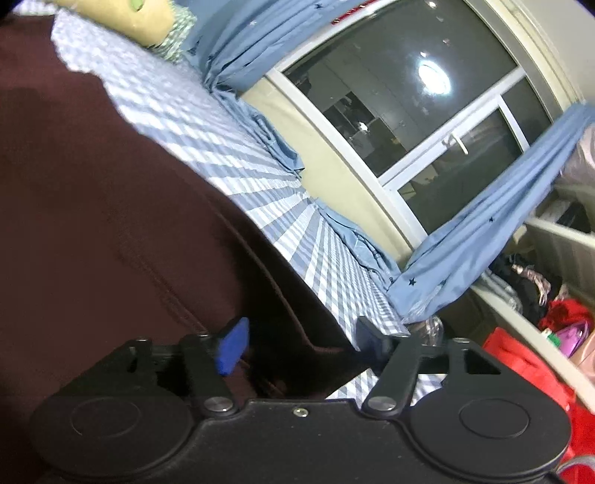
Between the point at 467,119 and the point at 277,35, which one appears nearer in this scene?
the point at 277,35

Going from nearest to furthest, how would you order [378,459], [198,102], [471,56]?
[378,459]
[198,102]
[471,56]

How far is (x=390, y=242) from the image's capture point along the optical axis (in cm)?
130.5

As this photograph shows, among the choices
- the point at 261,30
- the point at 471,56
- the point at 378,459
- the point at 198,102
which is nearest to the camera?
the point at 378,459

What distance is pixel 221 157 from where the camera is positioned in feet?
1.505

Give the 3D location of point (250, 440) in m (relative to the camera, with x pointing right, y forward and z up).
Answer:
(-0.010, 0.044, -0.035)

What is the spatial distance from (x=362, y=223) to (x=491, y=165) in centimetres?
87.7

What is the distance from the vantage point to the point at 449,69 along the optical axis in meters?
1.152

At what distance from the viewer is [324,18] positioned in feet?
3.020

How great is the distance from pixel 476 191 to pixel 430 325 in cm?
83.8

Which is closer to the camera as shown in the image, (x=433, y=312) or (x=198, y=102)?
(x=198, y=102)

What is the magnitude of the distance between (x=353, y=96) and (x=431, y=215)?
74.6cm

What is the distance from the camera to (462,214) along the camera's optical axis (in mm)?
1097

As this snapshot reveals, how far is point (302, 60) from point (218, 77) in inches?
20.39

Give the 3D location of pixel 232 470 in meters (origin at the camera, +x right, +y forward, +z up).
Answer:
(-0.012, 0.036, -0.037)

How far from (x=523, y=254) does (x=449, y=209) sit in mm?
532

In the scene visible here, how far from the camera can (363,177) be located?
1.262 meters

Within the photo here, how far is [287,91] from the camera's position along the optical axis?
3.805ft

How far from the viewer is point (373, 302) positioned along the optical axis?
752 millimetres

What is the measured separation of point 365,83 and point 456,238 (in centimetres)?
91.2

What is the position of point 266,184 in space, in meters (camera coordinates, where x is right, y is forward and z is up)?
(-0.081, 0.623, 0.167)

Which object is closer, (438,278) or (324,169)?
(438,278)

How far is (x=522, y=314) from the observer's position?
79.0 centimetres
